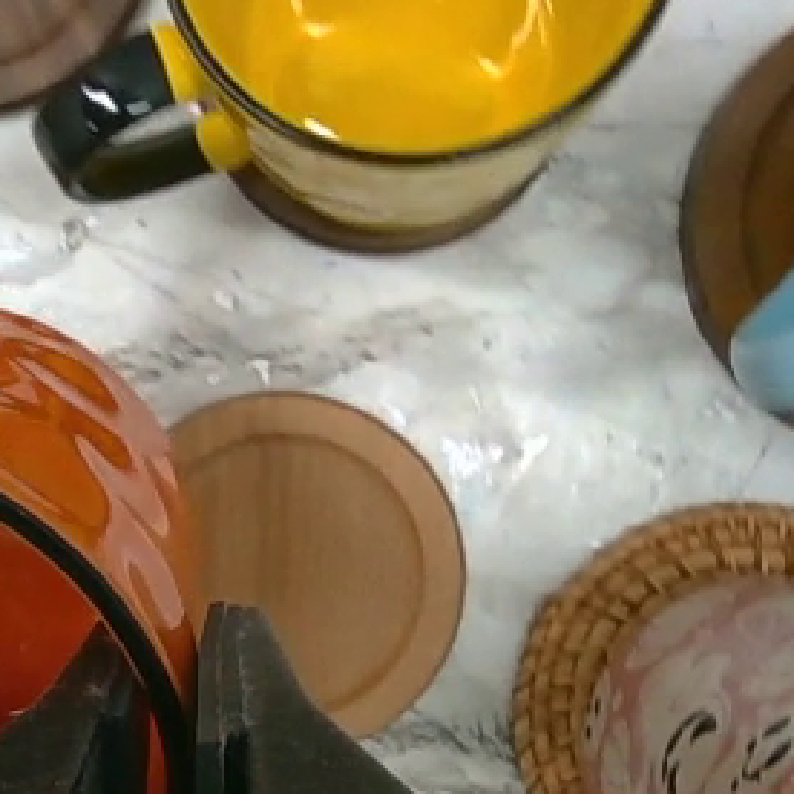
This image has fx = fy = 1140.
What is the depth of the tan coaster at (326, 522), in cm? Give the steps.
Real size ≈ 8.3 cm
Edge pixels: (197, 415), (444, 651)
Size in pixels = √((444 − 197)² + (651 − 415)²) = 342 px
Distance from the camera = focal length × real size / size in pixels = 1140 × 8.3 / 342 = 27.7 cm
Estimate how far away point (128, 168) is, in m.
0.225
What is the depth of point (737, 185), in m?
0.263
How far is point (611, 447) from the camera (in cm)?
27.7
